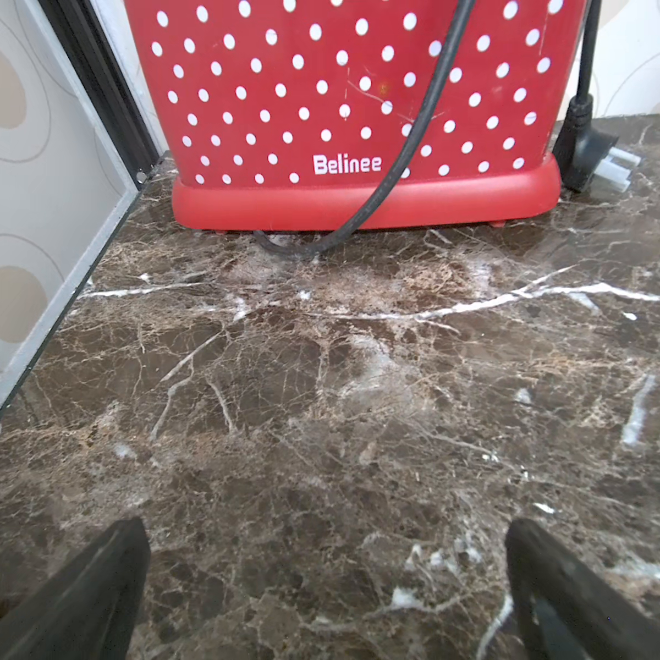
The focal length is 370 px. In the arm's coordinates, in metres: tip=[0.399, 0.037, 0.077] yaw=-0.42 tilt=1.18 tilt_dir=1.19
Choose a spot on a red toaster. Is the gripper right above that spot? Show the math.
Red toaster: pixel (348, 109)
Going straight down, the gripper lands at: (342, 583)
Offset right in the picture ≈ 0.018 m
Offset up in the picture ≈ 0.204 m
Picture right, in the arm's axes = (cos(yaw), sin(yaw)) = (cos(-0.42), sin(-0.42)) = (0.913, -0.408)
Picture up, in the arm's axes = (-sin(yaw), cos(yaw)) = (0.408, 0.913)
Move = offset right × picture right + offset up × picture up = 0.018 × (0.913, -0.408) + 0.204 × (0.408, 0.913) = (0.100, 0.179) m
New position = tip + move = (0.399, 0.037) + (0.100, 0.179) = (0.499, 0.216) m
Distance to move = √(0.100² + 0.179²) = 0.205 m
Lined up (within 0.02 m)? 0.205 ≥ 0.02, so no
